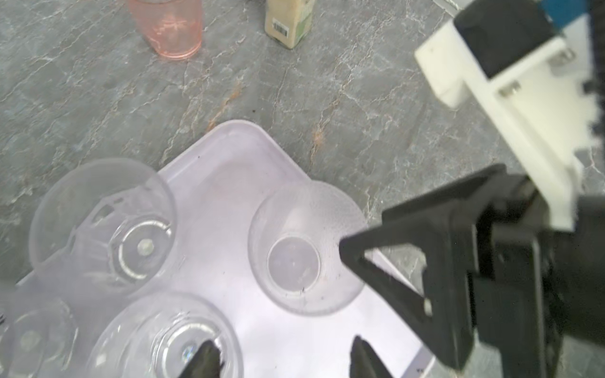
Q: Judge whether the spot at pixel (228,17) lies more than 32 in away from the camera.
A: no
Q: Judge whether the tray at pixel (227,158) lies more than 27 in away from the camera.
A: no
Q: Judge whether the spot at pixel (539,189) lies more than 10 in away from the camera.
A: no
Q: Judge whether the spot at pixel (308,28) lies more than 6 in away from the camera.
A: yes
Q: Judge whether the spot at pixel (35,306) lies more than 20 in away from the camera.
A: no
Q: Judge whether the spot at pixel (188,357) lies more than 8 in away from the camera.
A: yes
